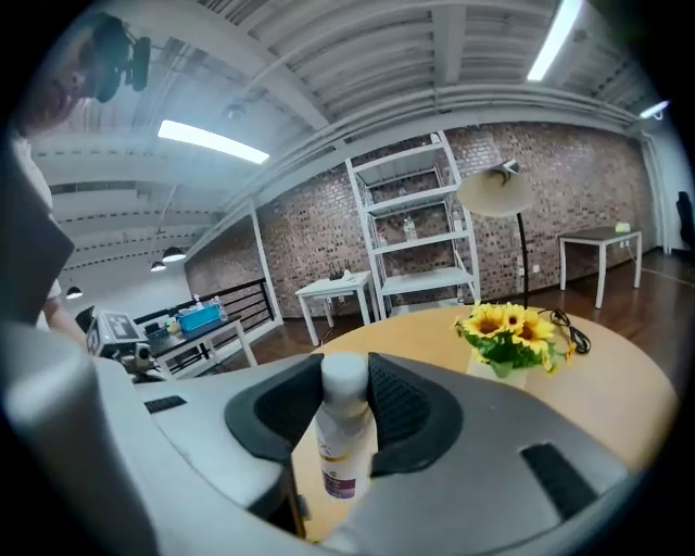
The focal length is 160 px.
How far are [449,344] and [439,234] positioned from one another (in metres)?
1.881

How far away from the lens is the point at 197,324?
116.7 cm

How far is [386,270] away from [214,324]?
2093 millimetres

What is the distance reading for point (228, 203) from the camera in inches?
108.71

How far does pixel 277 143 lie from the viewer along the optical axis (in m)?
2.125

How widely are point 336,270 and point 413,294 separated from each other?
1.213m

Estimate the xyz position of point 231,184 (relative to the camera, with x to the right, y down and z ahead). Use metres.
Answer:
(-2.102, -1.649, 2.492)

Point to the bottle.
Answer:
(345,439)

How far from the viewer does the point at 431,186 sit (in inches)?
71.52

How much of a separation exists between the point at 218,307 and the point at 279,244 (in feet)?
6.103

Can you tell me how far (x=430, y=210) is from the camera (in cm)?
188.7

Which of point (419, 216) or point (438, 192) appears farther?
point (419, 216)

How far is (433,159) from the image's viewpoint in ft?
4.813

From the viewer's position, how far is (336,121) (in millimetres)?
1817

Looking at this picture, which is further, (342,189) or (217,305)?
(342,189)

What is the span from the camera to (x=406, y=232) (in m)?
1.595

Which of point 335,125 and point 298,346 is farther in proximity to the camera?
point 298,346

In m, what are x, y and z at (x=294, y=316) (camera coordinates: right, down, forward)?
(-0.988, 0.887, 3.133)
